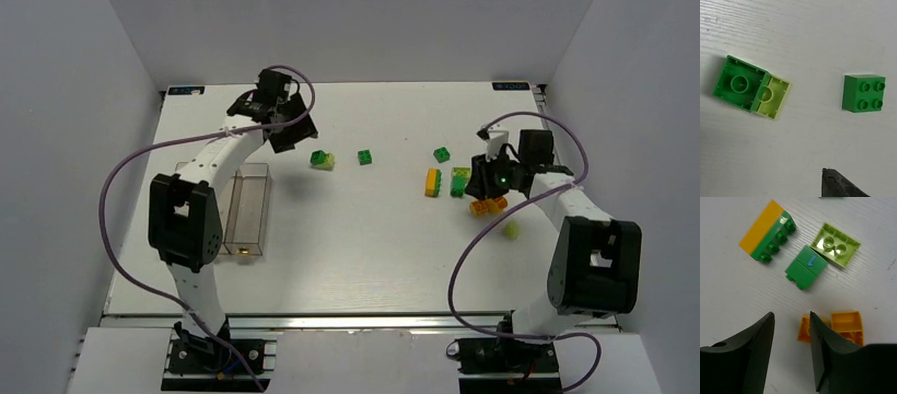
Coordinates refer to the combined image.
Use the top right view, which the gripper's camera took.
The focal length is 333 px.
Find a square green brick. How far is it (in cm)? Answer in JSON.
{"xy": [865, 94], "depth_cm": 29.8}
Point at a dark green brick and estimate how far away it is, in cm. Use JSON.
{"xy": [739, 83], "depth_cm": 24.4}
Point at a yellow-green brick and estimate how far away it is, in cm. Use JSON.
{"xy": [772, 97], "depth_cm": 25.4}
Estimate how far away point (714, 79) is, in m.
0.261
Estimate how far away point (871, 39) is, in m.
0.305
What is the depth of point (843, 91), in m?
0.310
